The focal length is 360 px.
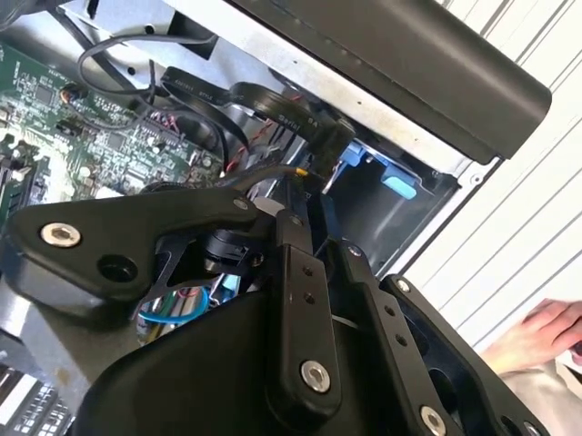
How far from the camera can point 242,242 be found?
111 mm

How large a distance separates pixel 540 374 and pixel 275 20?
37.92 inches

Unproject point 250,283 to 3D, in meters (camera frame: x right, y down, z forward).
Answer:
(-0.013, 0.022, 0.117)

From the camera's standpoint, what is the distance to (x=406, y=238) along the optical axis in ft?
0.595

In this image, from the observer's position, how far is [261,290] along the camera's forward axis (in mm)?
96

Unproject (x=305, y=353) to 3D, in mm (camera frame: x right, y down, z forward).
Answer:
(3, 26, 69)

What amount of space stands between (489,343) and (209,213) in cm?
45.1

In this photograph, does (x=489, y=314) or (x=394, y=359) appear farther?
(x=489, y=314)

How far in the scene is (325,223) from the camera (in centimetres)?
13.8

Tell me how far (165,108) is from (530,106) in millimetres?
242

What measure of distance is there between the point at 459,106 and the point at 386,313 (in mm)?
92

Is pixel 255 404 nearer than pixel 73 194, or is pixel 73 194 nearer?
pixel 255 404

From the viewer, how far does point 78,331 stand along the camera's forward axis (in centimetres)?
6.4

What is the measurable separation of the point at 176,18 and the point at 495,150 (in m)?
0.169

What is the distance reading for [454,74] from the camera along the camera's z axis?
13.4 centimetres

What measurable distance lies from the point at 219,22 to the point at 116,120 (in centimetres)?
20.4

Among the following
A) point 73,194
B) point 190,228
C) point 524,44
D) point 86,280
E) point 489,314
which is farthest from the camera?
point 489,314

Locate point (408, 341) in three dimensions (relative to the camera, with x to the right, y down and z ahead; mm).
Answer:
(28, 30, 86)

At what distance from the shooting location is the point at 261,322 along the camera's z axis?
81 millimetres

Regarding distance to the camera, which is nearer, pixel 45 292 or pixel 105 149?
pixel 45 292

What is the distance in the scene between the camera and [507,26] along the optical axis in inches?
10.56

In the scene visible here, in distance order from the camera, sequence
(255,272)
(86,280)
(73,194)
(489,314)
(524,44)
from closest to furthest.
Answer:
1. (86,280)
2. (255,272)
3. (524,44)
4. (73,194)
5. (489,314)

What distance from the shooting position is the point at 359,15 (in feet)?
0.412
